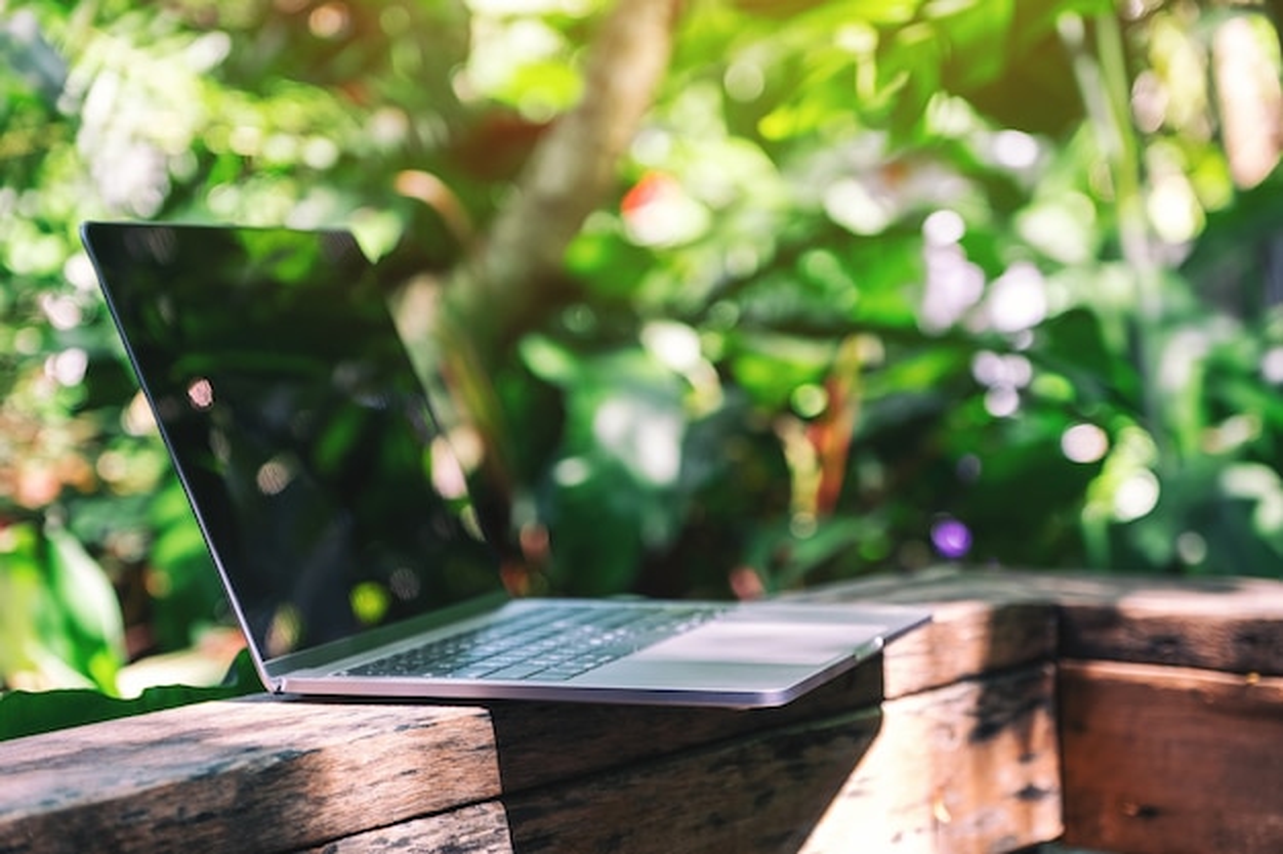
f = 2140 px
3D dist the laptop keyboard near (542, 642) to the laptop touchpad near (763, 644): 9.9 centimeters.
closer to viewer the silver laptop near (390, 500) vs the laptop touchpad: The laptop touchpad.
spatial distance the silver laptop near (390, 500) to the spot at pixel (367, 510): 2.4 centimeters.
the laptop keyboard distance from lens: 91.2 centimeters.
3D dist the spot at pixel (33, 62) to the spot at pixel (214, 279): 41.4 centimeters.
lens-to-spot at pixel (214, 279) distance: 96.0 centimeters.
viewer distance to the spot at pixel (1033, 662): 107.0 centimeters.
